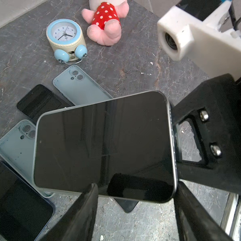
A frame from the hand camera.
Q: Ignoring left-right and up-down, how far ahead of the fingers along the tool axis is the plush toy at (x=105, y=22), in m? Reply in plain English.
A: Roughly 0.350 m.
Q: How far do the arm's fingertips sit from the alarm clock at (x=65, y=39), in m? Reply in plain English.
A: About 0.360 m.
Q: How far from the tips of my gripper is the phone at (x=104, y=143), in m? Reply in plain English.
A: Looks like 0.039 m.
